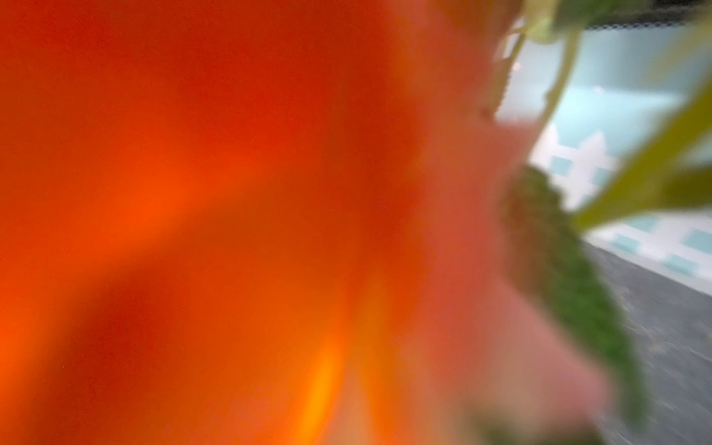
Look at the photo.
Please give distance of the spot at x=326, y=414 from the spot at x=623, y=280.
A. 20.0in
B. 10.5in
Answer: A.
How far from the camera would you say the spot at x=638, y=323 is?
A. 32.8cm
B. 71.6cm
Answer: A.
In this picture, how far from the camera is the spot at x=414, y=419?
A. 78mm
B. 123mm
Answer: B.
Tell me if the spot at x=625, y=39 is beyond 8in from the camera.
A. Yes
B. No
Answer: A.
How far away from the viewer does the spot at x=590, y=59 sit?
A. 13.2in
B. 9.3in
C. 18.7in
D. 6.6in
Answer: A.
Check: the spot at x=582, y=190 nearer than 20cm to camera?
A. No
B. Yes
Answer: A.
